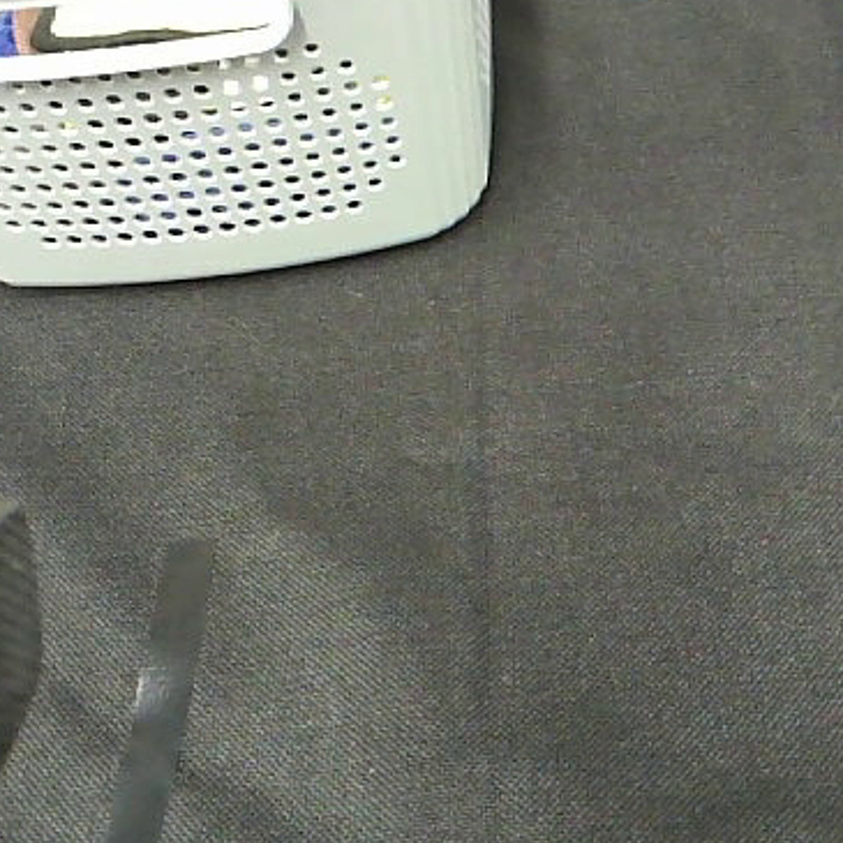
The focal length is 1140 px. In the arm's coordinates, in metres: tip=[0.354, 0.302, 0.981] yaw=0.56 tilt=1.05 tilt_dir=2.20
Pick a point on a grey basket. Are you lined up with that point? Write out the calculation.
Grey basket: at (227, 128)
Where the gripper would land if lowered straight down: below the image
Gap right in the image: about -0.113 m
Gap up in the image: about 0.255 m
Image right, in the arm's axes = (cos(yaw), sin(yaw)) = (cos(0.56), sin(0.56)) = (0.847, 0.531)
Image up, in the arm's axes = (-sin(yaw), cos(yaw)) = (-0.531, 0.847)
Move = gap right * image right + gap up * image up = -0.113 * (0.847, 0.531) + 0.255 * (-0.531, 0.847) = (-0.231, 0.156) m
Goal = tip + move = (0.354, 0.302) + (-0.231, 0.156) = (0.123, 0.458) m
Length of the move = sqrt((-0.231)^2 + 0.156^2) = 0.279 m
Lined up (within 0.02 m)? 0.279 >= 0.02, so no
